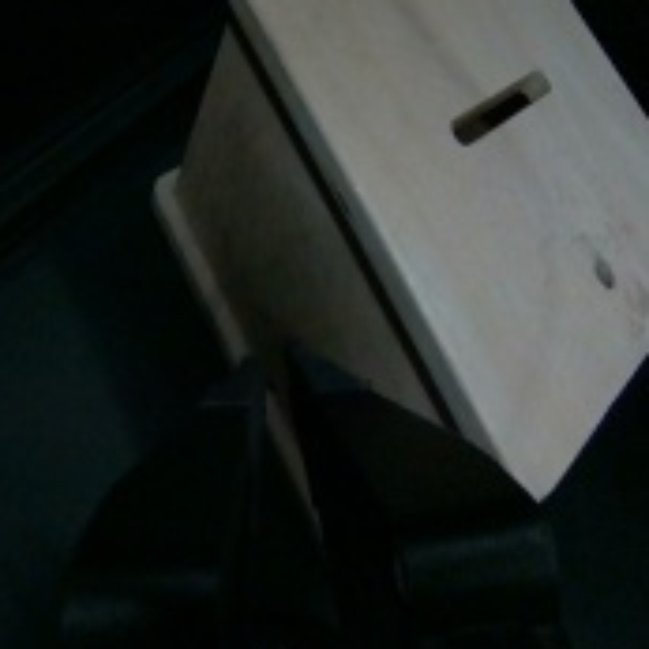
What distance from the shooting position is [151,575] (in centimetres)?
7.0

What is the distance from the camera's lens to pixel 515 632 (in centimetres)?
7.5

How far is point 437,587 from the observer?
0.241ft

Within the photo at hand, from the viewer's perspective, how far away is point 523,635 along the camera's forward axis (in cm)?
7.5

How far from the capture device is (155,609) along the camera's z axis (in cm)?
6.9

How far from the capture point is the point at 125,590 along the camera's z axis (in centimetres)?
6.9

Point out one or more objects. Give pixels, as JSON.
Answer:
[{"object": "pale wooden box", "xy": [467, 121]}]

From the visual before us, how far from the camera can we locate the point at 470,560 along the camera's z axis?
0.074m
